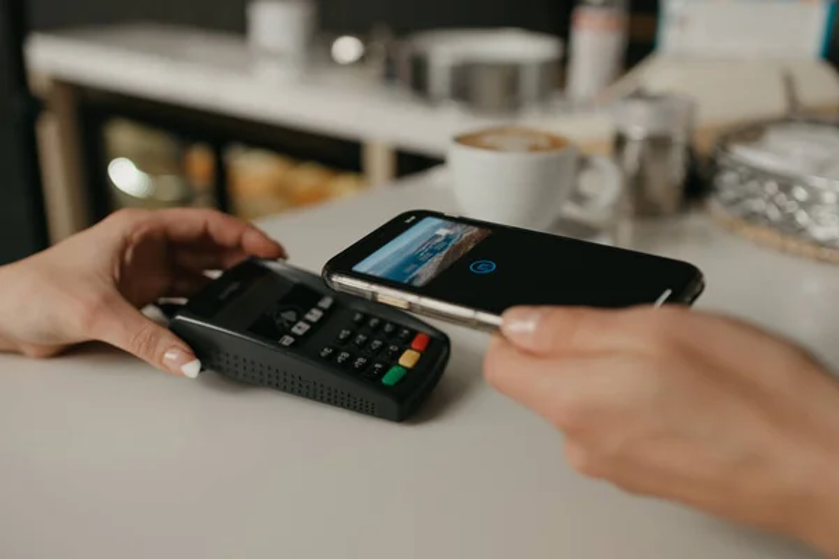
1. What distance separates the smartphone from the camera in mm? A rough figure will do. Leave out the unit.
492
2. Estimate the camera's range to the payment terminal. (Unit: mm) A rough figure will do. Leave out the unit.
525
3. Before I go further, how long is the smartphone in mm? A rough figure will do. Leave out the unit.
139
